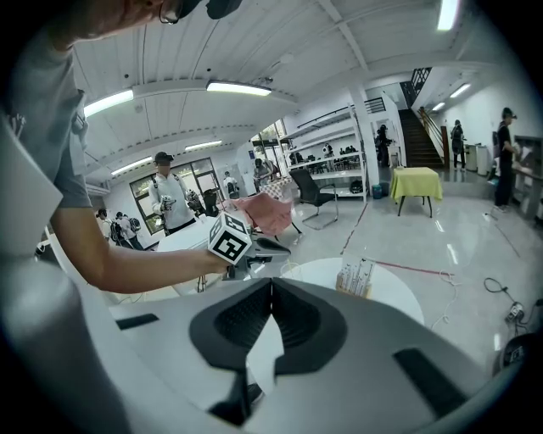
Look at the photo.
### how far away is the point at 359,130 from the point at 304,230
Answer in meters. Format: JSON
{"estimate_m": 2.46}

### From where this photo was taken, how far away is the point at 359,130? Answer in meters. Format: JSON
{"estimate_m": 2.13}

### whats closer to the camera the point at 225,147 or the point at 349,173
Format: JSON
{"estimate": "point at 349,173"}

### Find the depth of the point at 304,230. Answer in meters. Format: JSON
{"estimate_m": 2.08}

